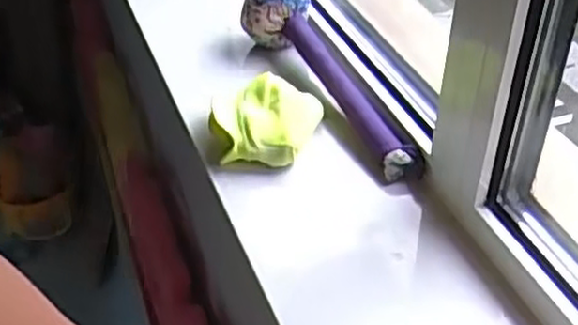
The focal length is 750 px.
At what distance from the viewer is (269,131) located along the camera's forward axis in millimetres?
704

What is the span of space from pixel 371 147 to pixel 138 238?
3.223 ft

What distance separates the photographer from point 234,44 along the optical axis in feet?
2.854

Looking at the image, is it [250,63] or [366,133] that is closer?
[366,133]

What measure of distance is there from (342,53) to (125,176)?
0.919m

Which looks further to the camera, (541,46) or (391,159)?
(391,159)

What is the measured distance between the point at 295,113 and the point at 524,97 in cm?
24.2

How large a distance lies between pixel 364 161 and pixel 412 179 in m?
0.063

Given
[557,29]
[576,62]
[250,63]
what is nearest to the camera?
[557,29]

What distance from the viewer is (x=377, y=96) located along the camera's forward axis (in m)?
0.733

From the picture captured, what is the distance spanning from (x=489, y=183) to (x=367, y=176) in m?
0.133

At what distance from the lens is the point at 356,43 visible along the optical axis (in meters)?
0.835

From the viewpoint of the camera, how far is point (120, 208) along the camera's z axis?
1.669 meters

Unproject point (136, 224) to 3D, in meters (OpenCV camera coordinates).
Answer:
(-0.319, 0.130, 1.594)

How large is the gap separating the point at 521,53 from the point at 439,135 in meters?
0.145

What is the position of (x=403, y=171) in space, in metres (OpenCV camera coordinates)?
(0.104, 0.008, 0.683)

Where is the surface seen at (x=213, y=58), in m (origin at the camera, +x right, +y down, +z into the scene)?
(-0.090, -0.123, 0.893)

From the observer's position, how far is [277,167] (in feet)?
2.299

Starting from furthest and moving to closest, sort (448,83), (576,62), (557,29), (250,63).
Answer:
(576,62) > (250,63) > (448,83) > (557,29)

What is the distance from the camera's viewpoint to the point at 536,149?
0.615m

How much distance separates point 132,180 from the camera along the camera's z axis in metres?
1.565

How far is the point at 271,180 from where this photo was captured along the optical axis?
0.713 m

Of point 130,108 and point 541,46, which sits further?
point 130,108
